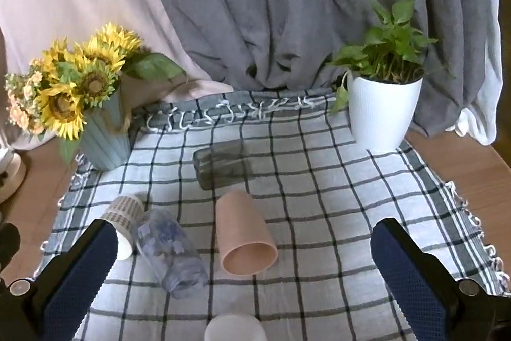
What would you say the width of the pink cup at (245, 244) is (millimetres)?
About 67 millimetres.

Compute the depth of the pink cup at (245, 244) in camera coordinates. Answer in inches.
About 13.9 inches.

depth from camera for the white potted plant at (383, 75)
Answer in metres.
About 0.502 metres.

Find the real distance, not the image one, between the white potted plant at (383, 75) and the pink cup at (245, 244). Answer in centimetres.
About 36.8 centimetres.

